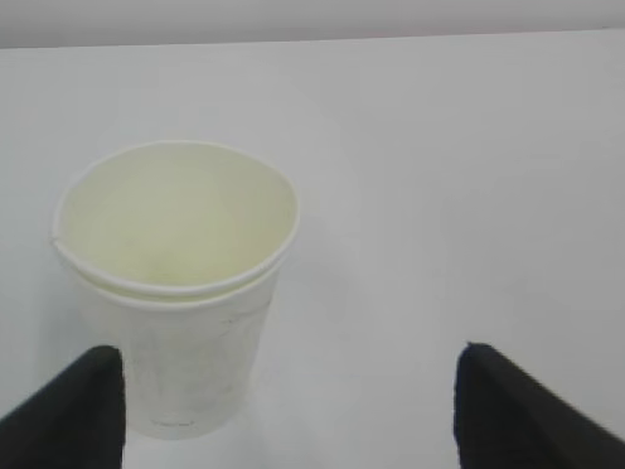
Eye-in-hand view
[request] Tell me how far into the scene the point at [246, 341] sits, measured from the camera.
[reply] 19.7 centimeters
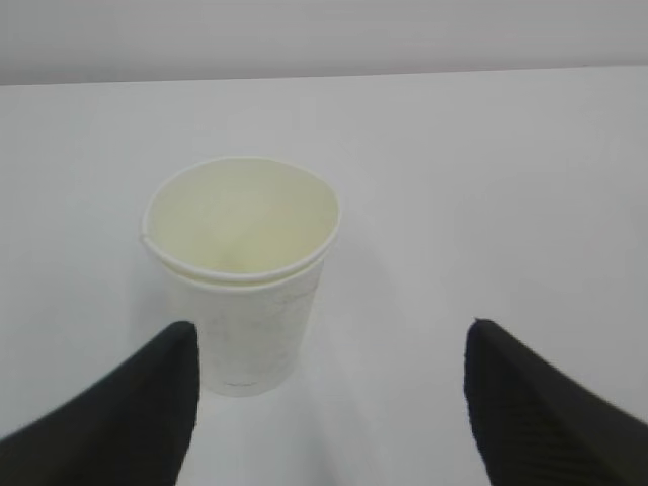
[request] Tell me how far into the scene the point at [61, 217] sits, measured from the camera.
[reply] 29.1 centimeters
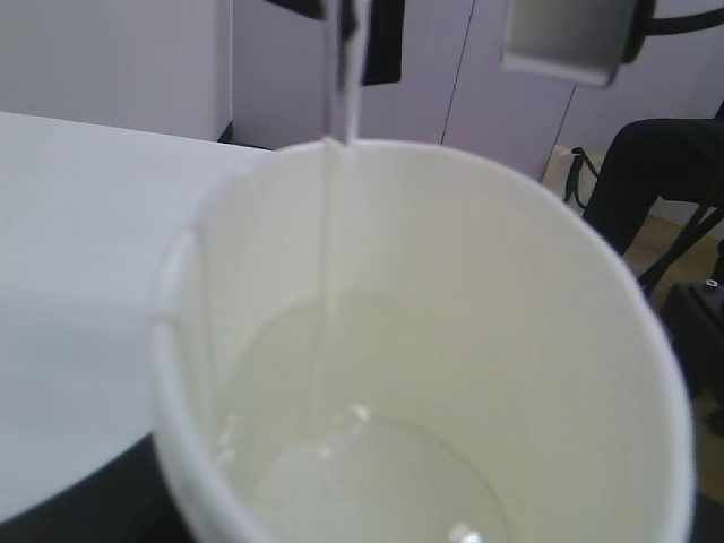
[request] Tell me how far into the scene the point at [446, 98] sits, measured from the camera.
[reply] 184.7 centimeters
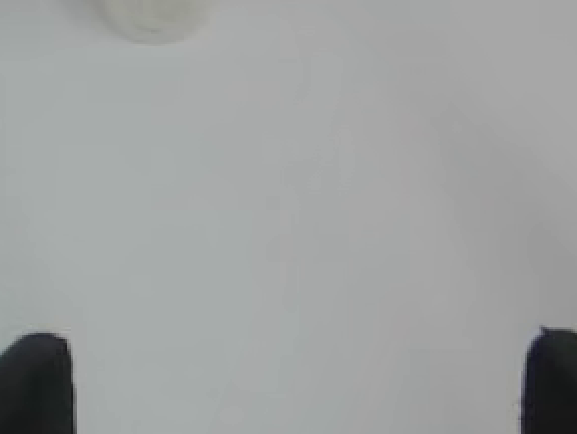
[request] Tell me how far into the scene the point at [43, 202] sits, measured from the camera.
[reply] 43.5 centimeters
